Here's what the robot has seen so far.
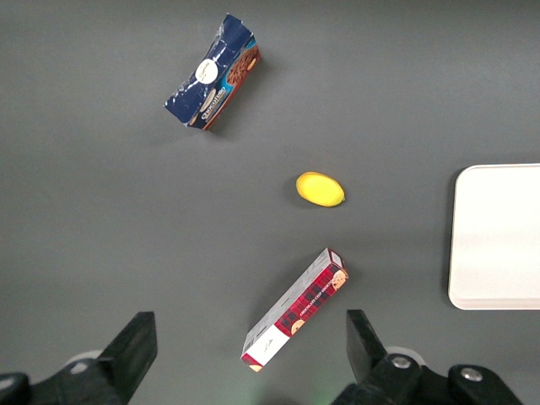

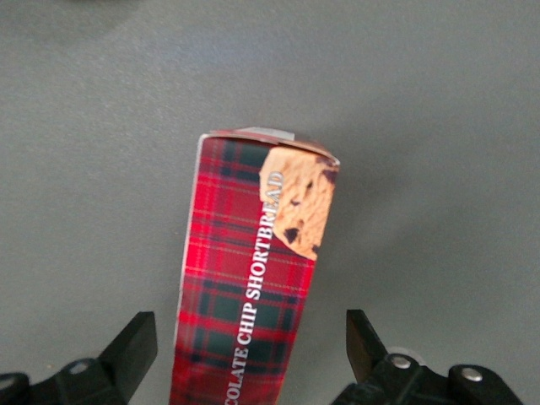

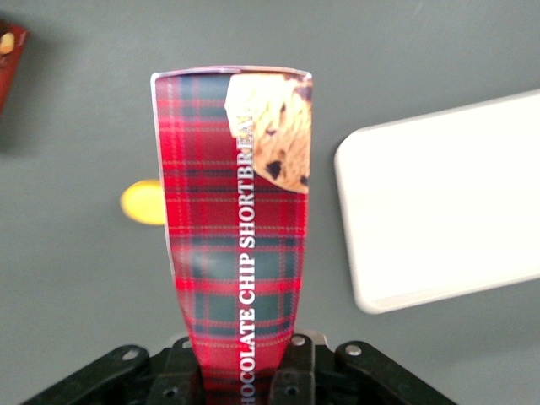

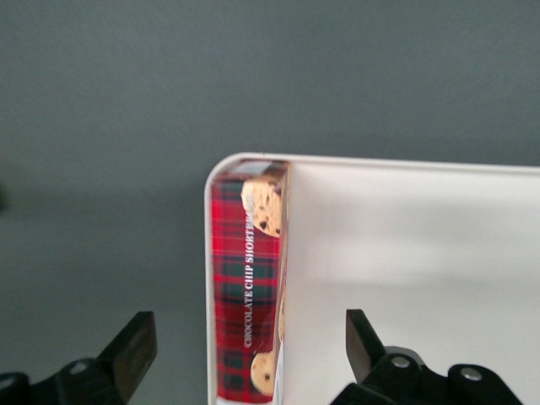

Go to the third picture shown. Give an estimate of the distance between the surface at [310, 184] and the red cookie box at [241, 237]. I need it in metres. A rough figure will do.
0.34 m
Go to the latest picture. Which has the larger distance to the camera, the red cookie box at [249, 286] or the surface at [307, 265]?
the surface at [307, 265]
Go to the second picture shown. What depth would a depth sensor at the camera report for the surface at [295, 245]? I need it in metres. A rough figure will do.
0.11 m
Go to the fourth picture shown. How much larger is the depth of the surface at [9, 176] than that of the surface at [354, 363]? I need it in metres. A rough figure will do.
0.12 m
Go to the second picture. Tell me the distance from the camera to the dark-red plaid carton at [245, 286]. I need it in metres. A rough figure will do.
0.11 m
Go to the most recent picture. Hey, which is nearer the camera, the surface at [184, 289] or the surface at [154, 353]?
the surface at [154, 353]
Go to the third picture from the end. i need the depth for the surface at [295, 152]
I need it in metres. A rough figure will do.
0.10 m
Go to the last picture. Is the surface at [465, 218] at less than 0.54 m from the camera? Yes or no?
yes
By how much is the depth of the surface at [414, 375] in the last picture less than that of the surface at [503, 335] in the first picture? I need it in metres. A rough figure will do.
0.52 m
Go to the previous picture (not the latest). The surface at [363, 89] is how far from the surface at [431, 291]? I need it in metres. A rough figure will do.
0.31 m
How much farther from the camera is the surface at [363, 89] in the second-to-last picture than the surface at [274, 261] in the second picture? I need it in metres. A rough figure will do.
0.29 m
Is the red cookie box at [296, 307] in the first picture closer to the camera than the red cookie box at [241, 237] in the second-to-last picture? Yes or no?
no
